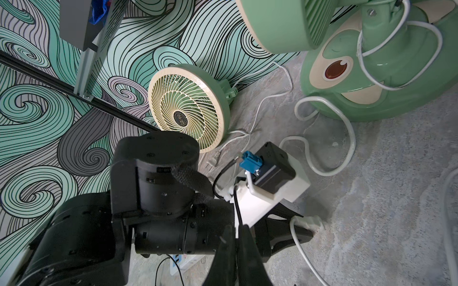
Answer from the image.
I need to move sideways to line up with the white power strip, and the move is 10.4 centimeters left.
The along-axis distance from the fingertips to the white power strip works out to 14.5 centimeters.
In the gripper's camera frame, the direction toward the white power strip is down.
